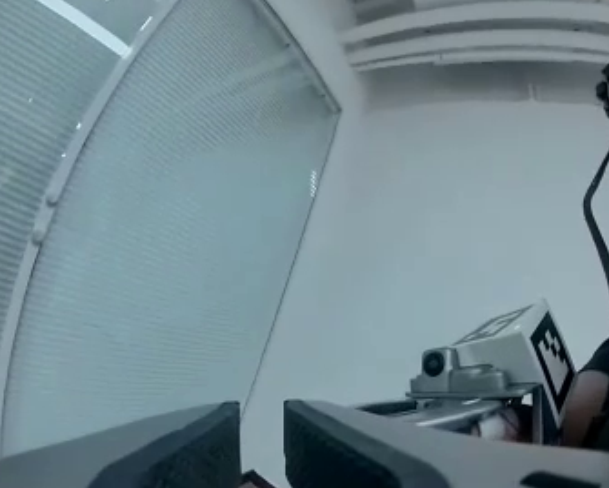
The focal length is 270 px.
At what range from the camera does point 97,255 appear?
0.679 meters

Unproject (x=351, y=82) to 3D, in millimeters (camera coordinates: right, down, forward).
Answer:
(354, -1137, 1834)

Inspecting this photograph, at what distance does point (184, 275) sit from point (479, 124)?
6.218ft

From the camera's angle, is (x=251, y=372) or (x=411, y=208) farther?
(x=411, y=208)

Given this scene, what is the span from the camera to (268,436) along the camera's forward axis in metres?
1.239

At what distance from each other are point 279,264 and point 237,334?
41.4 cm

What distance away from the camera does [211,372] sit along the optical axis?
3.563ft

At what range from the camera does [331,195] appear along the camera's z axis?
5.536 ft

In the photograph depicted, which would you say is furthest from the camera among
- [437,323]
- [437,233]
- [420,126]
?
[420,126]

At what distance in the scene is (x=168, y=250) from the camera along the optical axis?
88.1cm

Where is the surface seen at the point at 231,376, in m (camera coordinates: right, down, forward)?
(-0.339, 0.635, 1.191)

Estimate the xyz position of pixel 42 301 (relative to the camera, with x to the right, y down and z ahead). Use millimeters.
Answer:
(-719, 146, 544)

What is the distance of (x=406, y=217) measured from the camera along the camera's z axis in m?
1.535

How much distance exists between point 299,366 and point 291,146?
3.819ft

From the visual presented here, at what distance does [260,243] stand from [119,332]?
28.59 inches

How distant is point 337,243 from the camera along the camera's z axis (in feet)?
5.342

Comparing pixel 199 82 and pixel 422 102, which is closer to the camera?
pixel 199 82

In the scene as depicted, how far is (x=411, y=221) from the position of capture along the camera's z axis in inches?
59.60

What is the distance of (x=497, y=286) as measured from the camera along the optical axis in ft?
3.984

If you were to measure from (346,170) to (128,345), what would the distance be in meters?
1.584

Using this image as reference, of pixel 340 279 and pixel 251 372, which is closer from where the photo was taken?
pixel 251 372

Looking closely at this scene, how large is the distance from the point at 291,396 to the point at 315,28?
2.113 meters

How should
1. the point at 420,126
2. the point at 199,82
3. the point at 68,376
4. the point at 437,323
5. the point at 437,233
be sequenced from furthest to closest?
the point at 420,126 → the point at 437,233 → the point at 437,323 → the point at 199,82 → the point at 68,376
